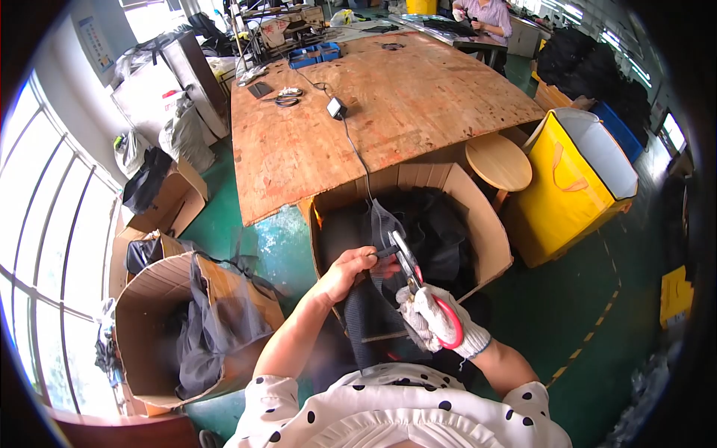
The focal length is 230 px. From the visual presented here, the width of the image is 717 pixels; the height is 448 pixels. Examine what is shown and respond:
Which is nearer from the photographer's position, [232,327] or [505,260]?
[232,327]

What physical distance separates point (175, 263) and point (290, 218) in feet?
2.686

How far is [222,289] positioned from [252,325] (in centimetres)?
26.5

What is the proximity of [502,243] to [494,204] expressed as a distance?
232 mm

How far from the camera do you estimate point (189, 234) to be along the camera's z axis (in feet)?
4.864

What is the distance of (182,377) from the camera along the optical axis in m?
0.421

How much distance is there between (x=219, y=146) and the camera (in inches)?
73.82

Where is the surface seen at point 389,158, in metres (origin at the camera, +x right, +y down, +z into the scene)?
(0.100, -0.175, 0.549)

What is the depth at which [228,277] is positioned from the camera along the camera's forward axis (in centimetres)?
71.5

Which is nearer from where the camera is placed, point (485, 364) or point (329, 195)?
point (485, 364)

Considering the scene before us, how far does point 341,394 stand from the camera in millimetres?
253

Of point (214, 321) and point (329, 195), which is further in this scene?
point (329, 195)

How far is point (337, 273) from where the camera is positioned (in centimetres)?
33.3

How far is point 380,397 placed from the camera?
24.7cm

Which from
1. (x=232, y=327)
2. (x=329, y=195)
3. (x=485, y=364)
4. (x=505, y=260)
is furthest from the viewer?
(x=329, y=195)

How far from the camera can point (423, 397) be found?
0.766ft

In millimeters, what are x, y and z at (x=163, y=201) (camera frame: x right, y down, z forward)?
(-1599, -231, 1482)

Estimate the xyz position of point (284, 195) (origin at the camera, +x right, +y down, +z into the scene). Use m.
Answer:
(-0.157, -0.079, 0.533)

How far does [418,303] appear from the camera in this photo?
0.292m

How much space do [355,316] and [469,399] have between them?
0.732 ft

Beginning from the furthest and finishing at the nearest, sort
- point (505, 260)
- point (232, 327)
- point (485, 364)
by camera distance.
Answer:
point (505, 260) > point (232, 327) > point (485, 364)

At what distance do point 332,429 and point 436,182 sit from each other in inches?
31.79

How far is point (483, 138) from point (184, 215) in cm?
208.1
